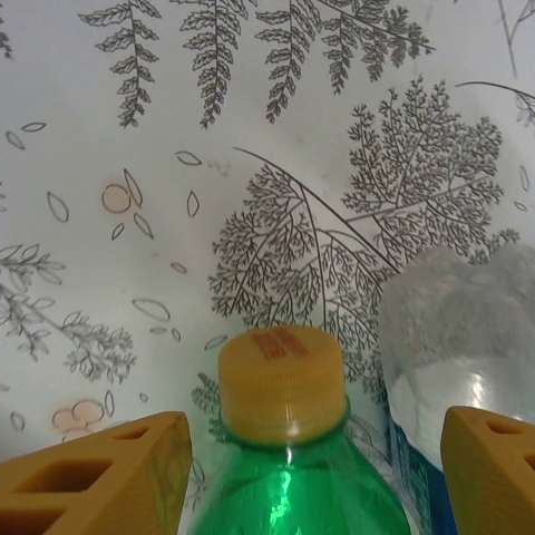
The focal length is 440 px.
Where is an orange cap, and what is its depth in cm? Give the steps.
Location: (281, 379)
Edges: (220, 392), (343, 378)
Span in the image = √((343 − 220)² + (392 − 378)²) = 124 px
Real span ≈ 2.8 cm
Distance from the camera = focal length × real span ÷ span in the image = 440 × 2.8 ÷ 124 = 9.9 cm
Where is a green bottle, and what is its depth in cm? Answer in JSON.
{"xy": [290, 496], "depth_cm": 9.8}
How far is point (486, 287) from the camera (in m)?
0.118
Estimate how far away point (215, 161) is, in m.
0.121
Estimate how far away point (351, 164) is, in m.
0.132
